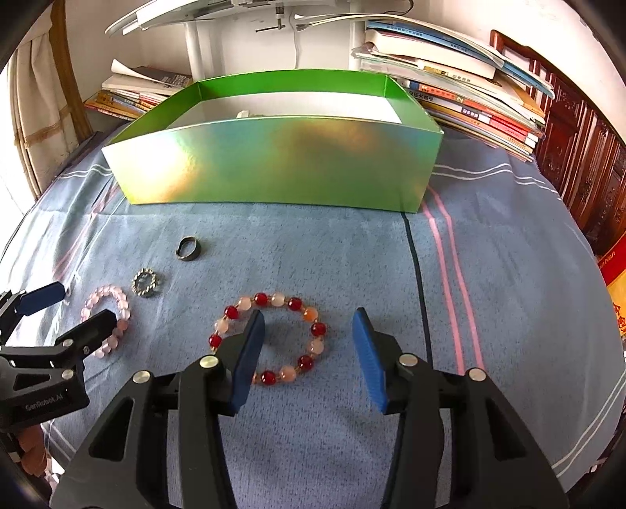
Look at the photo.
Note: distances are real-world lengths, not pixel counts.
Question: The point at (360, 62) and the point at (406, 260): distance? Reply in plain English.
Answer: A straight line from the point at (360, 62) to the point at (406, 260) would be 29.5 cm long.

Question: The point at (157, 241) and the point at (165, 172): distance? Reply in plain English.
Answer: A straight line from the point at (157, 241) to the point at (165, 172) would be 5.6 cm long.

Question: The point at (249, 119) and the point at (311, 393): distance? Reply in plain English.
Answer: A straight line from the point at (249, 119) to the point at (311, 393) would be 15.7 cm long.

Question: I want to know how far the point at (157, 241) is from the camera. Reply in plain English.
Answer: The distance from the camera to the point at (157, 241) is 16.7 cm.

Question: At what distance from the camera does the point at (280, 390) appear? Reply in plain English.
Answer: The point at (280, 390) sits 10.6 cm from the camera.

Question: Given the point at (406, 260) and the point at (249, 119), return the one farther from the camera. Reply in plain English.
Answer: Comparing how far the point at (406, 260) and the point at (249, 119) are from the camera, the farther is the point at (406, 260).

